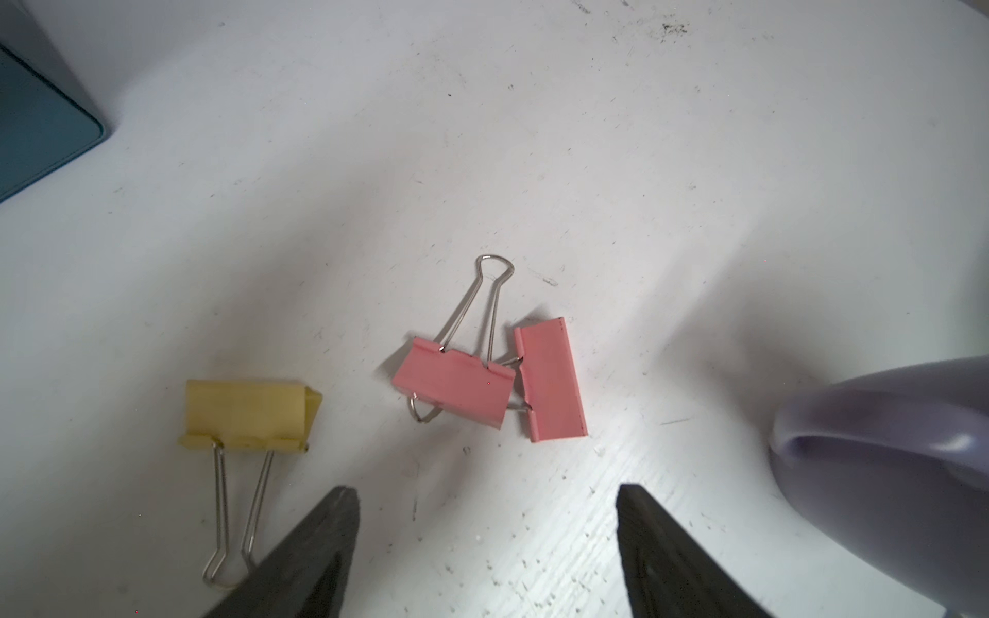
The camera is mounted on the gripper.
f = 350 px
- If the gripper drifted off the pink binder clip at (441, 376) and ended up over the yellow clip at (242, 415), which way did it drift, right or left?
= left
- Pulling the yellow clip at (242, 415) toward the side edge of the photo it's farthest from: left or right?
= right
